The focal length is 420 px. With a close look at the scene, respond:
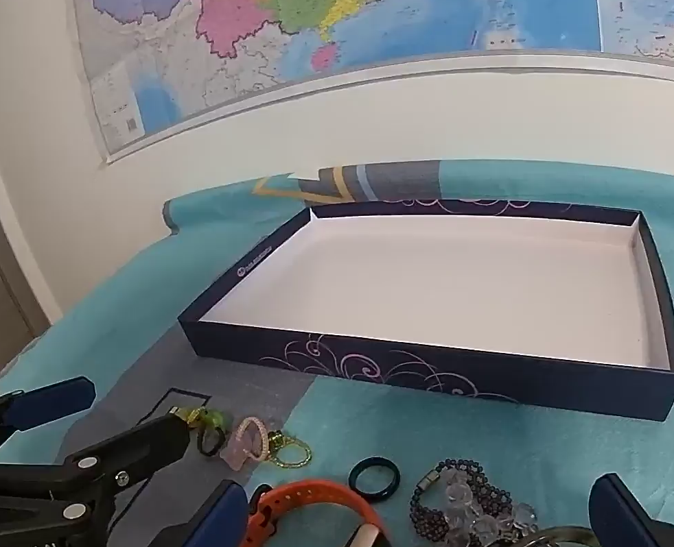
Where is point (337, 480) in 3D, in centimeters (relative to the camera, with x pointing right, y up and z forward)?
(-0.2, -8.9, 16.8)

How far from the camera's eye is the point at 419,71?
384mm

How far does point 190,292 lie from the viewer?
0.393 metres

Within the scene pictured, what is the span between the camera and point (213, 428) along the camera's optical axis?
0.213 meters

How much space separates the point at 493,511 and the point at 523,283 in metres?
0.169

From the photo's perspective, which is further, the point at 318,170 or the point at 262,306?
the point at 318,170

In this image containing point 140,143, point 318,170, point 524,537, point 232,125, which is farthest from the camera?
point 140,143

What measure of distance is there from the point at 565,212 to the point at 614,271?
64 mm

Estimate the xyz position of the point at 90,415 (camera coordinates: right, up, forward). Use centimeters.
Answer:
(-18.8, -9.1, 26.3)

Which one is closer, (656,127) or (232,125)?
(656,127)

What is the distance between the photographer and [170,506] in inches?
6.94

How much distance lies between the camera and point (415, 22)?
0.360 m

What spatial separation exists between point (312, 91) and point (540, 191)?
270 mm

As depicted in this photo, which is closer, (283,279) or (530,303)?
(530,303)

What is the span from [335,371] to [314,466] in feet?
0.192

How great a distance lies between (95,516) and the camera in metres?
0.085

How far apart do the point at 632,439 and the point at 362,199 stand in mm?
371

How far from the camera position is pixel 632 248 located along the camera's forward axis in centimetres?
26.7

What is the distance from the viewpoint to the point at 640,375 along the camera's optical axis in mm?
135

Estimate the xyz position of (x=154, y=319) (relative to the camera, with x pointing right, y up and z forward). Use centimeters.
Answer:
(-17.0, -3.4, 36.3)

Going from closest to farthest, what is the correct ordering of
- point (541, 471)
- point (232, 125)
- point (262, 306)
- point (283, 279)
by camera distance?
point (541, 471)
point (262, 306)
point (283, 279)
point (232, 125)

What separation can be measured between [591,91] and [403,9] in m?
0.194

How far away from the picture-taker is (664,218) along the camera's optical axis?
298 mm
